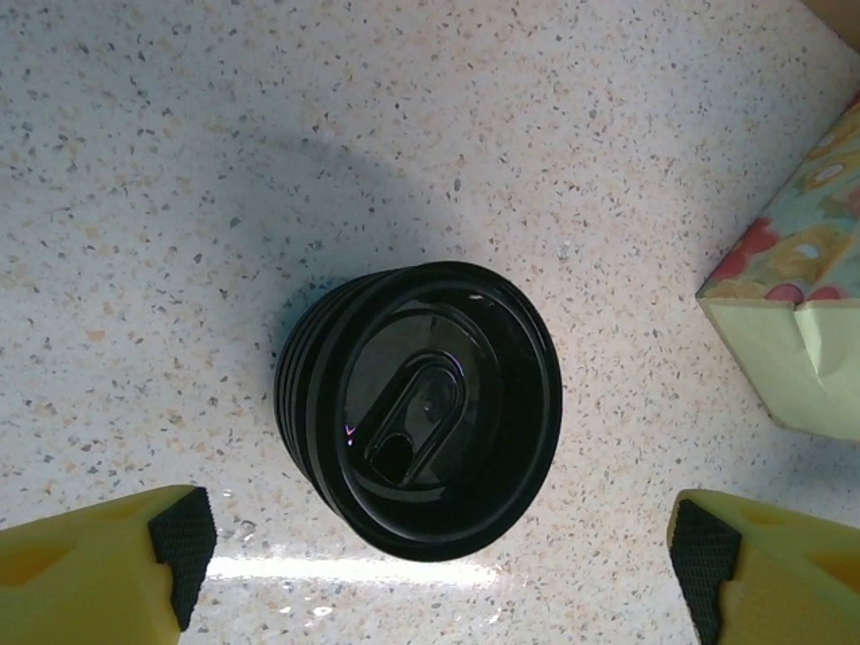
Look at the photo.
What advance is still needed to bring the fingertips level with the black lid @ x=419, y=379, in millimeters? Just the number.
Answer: 80
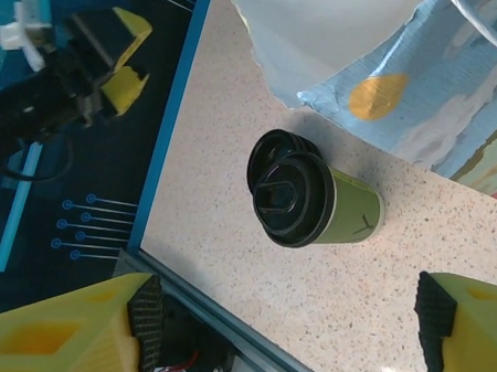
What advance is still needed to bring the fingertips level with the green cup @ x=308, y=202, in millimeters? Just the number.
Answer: 236
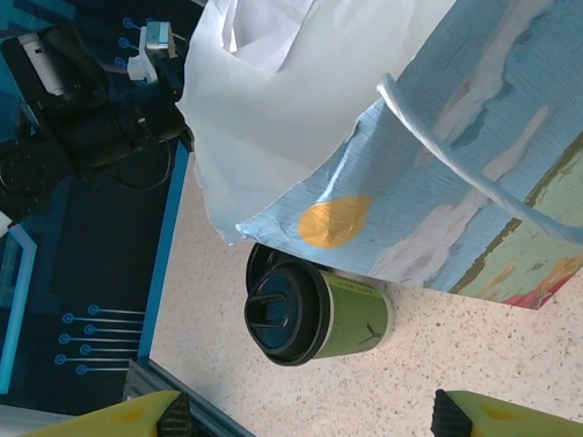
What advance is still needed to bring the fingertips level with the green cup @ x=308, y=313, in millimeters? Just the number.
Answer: 222
